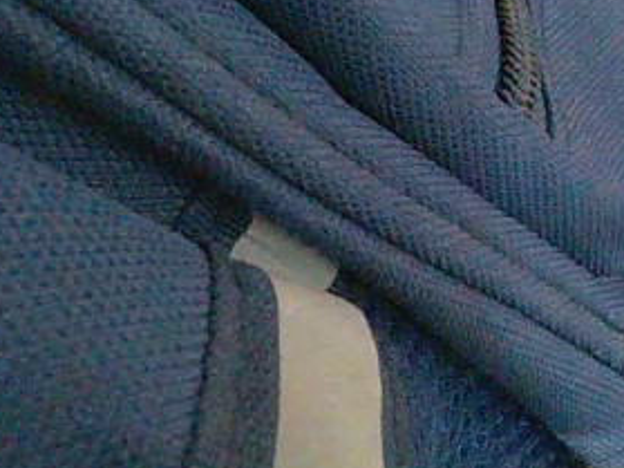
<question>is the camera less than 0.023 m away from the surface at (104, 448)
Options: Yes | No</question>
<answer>No</answer>
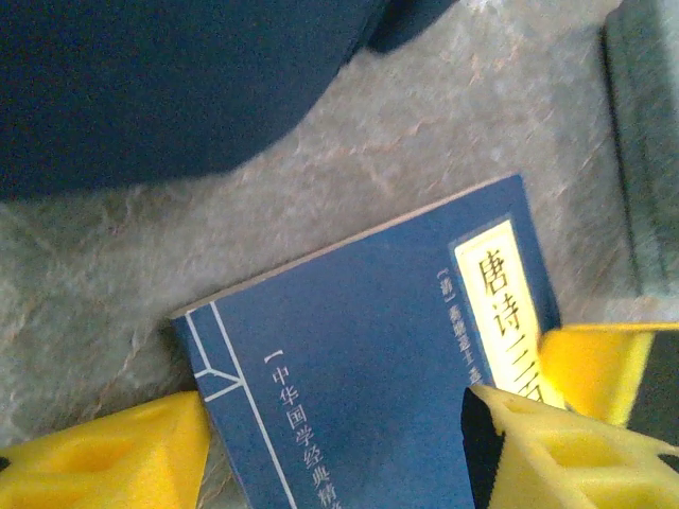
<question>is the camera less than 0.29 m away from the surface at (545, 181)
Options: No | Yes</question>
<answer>Yes</answer>
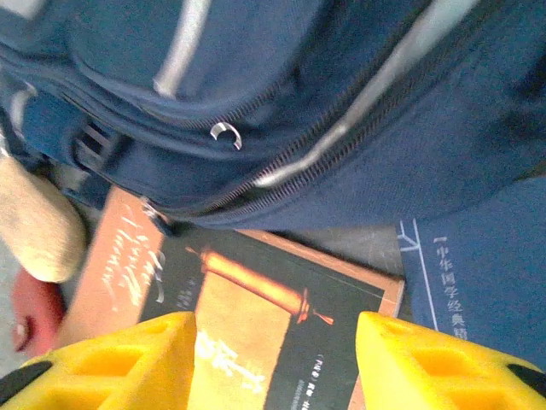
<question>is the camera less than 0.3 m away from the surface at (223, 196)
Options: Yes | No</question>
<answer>Yes</answer>
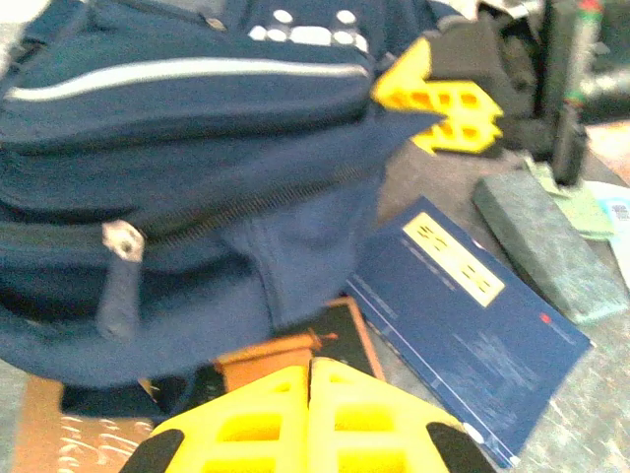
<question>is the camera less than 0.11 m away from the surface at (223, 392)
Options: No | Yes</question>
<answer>No</answer>
